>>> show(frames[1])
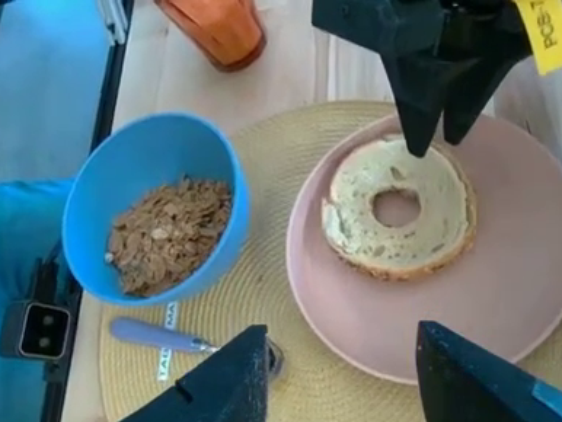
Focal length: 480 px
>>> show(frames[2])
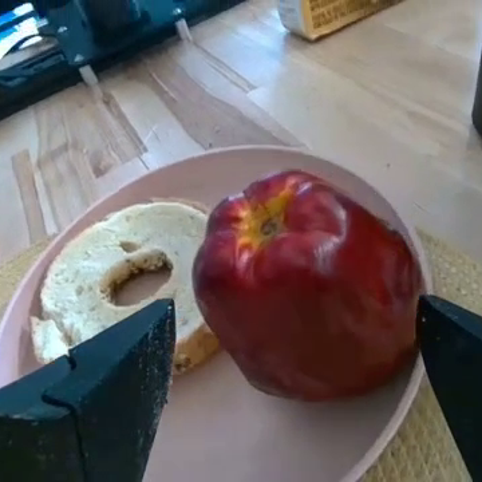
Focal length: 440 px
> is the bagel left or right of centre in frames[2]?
left
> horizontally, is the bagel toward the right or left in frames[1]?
right
